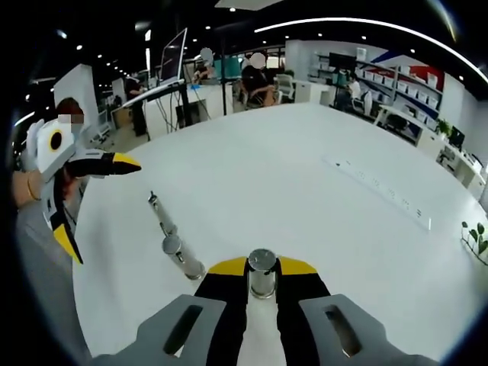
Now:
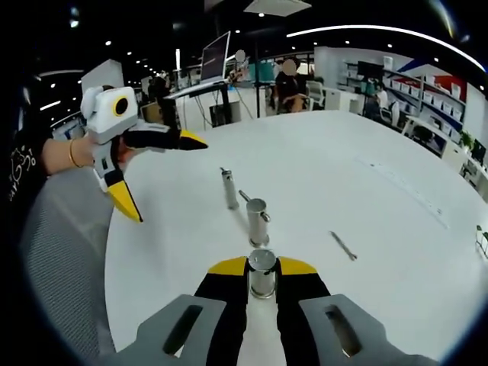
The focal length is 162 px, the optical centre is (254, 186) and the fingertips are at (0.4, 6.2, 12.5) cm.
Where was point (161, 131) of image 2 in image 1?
[96, 158]
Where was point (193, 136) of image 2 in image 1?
[126, 159]
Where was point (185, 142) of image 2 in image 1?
[120, 167]
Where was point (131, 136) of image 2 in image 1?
[72, 166]
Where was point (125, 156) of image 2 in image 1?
[71, 188]
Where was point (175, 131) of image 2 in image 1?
[109, 156]
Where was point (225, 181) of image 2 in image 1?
[153, 208]
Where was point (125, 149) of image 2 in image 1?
[70, 180]
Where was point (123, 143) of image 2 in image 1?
[67, 174]
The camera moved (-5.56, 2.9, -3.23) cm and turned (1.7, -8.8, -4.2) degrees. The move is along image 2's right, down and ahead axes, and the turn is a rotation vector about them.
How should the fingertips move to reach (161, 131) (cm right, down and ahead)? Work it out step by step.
Match in image 1: (96, 158)
Lens distortion: too large to triangulate
Depth by eye: about 19.7 cm
Right of the camera: about -13.4 cm
Down from the camera: about -7.9 cm
Offset = (right, down, depth) - fingertips = (-13.4, -7.9, 19.7) - (0.4, 6.2, 12.5) = (-13.8, -14.1, 7.2) cm
Is that point where the fingertips would close? no
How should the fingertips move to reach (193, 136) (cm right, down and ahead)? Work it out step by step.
Match in image 1: (126, 159)
Lens distortion: too large to triangulate
Depth by eye: about 22.4 cm
Right of the camera: about -9.2 cm
Down from the camera: about -7.5 cm
Offset = (right, down, depth) - fingertips = (-9.2, -7.5, 22.4) - (0.4, 6.2, 12.5) = (-9.6, -13.7, 9.9) cm
Is that point where the fingertips would close? no
